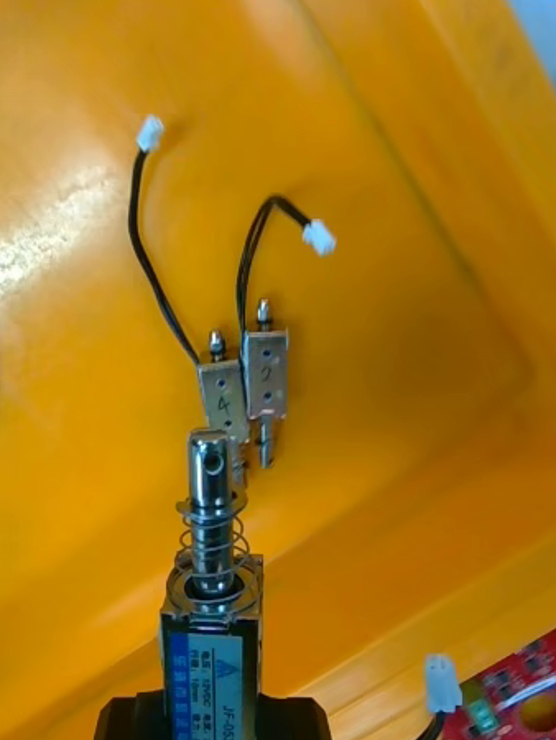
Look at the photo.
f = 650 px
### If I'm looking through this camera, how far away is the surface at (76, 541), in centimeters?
Maybe 24.1 cm.

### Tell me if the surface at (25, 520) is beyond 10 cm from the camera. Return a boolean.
True

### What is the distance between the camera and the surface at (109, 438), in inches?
9.1 in.

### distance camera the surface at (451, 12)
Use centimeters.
14.6 cm.

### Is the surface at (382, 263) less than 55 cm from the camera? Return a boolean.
True

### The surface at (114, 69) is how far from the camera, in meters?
Maybe 0.200 m.

